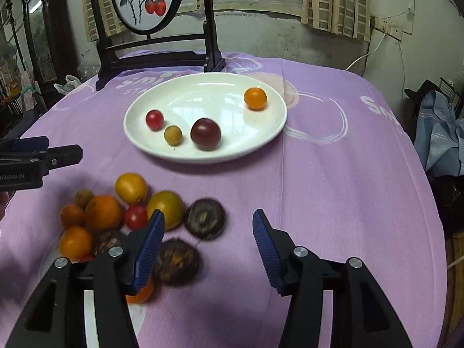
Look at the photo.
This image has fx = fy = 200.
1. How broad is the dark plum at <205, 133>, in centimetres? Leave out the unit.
4
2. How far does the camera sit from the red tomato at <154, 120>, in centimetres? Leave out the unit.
29
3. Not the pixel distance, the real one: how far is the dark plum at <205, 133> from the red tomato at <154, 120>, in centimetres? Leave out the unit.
10
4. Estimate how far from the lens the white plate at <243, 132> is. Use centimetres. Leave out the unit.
28
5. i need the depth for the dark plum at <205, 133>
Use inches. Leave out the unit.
9
